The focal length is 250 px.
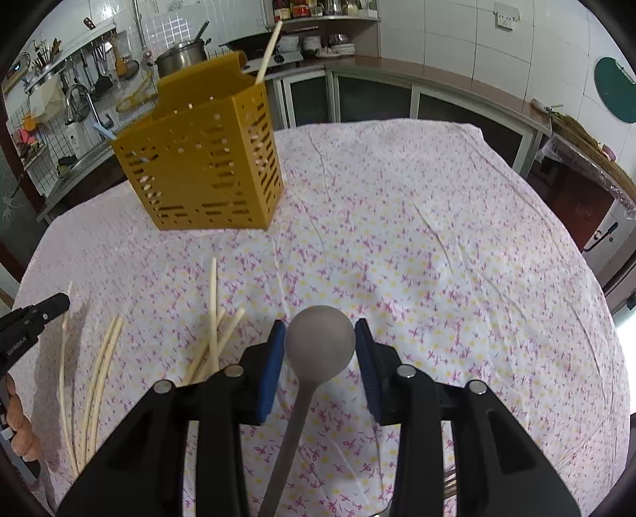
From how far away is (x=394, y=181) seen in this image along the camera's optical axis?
0.848 feet

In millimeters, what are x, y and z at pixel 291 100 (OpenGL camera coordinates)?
(-133, 800, -1023)

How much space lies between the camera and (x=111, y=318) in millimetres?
181

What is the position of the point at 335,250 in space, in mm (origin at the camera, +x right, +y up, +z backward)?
(14, 9, -207)

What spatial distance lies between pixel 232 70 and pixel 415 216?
23.1cm

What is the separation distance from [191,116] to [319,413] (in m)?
0.227

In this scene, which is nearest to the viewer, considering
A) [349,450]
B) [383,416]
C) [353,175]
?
[383,416]

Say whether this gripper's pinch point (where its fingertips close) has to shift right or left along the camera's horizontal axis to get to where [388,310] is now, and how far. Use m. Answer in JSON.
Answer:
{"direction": "right", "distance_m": 0.049}

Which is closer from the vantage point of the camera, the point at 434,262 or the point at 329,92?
the point at 434,262

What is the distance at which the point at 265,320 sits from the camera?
0.571 feet

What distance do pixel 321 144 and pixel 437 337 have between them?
0.957ft

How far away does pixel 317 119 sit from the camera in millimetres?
1217

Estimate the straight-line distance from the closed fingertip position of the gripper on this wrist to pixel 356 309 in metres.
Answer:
0.050

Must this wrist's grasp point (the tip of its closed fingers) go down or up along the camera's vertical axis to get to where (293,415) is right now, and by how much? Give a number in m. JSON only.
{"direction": "down", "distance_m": 0.036}

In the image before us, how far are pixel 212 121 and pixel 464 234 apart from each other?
239 millimetres

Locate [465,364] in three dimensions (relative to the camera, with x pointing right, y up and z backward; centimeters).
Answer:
(10.1, -7.1, -13.7)

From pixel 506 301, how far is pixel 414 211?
0.124m

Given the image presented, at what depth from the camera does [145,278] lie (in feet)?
0.688

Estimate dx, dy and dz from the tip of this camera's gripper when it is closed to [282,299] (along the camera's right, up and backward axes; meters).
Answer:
(-0.029, 0.008, -0.055)

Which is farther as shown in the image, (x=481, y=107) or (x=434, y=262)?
(x=481, y=107)

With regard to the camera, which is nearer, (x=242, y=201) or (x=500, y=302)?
(x=500, y=302)

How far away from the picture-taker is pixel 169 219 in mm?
238

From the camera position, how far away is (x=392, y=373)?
0.074 metres

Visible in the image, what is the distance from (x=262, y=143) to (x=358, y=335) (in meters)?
0.183

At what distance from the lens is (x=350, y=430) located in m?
0.123

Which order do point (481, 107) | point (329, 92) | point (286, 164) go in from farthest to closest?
point (329, 92) → point (481, 107) → point (286, 164)

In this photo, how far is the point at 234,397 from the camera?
0.064m
